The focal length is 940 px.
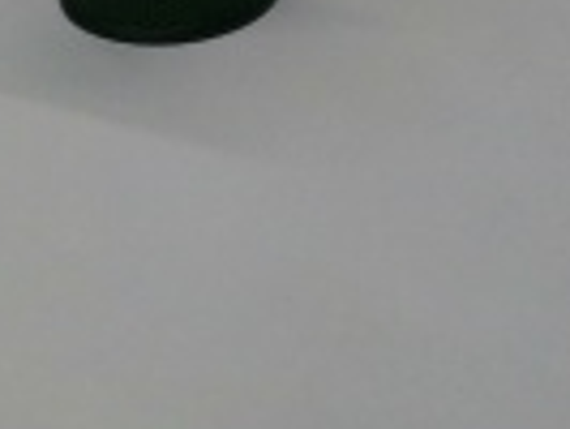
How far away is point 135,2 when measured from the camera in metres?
0.313

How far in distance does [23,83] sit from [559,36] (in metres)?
0.180

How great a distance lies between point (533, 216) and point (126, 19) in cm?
15.2

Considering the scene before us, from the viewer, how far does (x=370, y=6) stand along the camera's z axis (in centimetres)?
33.9

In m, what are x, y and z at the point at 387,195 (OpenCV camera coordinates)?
(0.028, -0.005, 0.261)

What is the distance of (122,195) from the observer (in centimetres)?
26.1

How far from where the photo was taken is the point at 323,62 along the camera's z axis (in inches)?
12.27

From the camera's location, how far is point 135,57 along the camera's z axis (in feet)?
1.036

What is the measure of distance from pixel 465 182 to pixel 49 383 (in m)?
0.127

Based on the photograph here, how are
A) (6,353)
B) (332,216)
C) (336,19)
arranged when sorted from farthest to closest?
(336,19) → (332,216) → (6,353)

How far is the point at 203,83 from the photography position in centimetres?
30.4

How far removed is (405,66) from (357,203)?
0.235 ft

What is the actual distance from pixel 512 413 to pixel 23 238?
13.1 centimetres

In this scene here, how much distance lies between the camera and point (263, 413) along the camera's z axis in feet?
0.671

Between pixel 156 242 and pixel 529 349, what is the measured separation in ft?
0.317

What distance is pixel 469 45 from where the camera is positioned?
320mm

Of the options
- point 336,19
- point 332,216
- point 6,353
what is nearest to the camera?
point 6,353

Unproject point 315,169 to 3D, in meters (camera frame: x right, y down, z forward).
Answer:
(0.008, -0.013, 0.269)

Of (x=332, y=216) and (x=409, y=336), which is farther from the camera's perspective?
(x=332, y=216)

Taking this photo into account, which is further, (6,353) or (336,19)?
(336,19)

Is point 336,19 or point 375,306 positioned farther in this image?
point 336,19

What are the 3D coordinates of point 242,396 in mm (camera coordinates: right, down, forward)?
(-10, 41, 208)

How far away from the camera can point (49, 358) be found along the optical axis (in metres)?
0.216
